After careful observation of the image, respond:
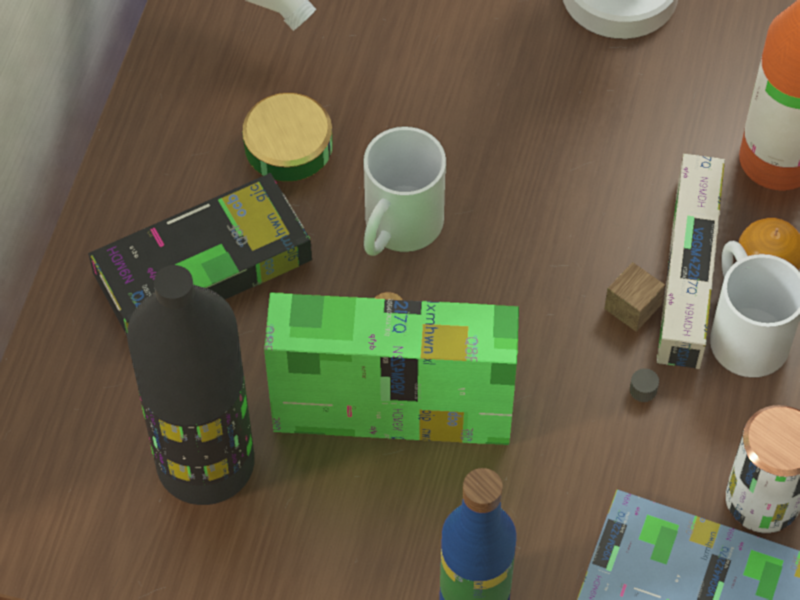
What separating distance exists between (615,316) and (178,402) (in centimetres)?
46.3

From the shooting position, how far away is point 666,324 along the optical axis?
76.70 inches

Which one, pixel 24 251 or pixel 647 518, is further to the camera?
pixel 24 251

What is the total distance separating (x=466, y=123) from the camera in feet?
6.938

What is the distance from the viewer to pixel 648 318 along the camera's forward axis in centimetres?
200.3

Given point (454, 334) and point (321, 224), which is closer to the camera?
point (454, 334)

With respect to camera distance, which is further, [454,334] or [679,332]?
[679,332]

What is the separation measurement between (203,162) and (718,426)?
55.3 cm

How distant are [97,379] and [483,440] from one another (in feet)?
1.164

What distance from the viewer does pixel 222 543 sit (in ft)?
6.208

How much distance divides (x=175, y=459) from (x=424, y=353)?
230 mm

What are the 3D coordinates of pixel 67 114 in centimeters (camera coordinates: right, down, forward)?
(-33.5, -18.7, 218.9)

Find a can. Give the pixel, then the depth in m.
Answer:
(288, 137), 2.064 m

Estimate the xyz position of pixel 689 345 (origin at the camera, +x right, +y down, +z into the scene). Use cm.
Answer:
(25.9, 4.1, 194.4)

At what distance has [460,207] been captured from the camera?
6.778ft

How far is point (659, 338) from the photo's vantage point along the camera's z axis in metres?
1.994

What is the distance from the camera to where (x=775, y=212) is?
2.063 meters

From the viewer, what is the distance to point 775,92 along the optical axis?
195.6cm
